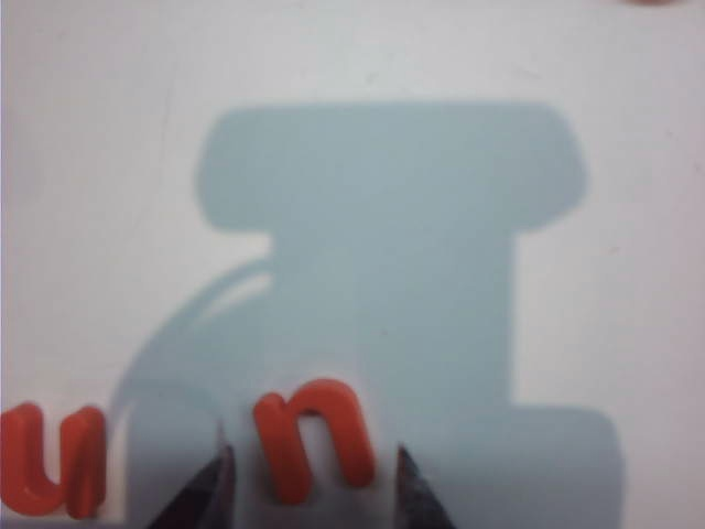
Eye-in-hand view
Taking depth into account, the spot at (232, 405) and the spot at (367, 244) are 4.7 cm apart.
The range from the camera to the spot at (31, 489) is 11.3 cm.
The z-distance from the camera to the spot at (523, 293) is 10.8 cm.
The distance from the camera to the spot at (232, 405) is 11.2 cm.
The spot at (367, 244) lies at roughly 10.9 cm from the camera.
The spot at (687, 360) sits 10.6 cm from the camera.
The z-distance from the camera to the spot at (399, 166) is 10.8 cm.
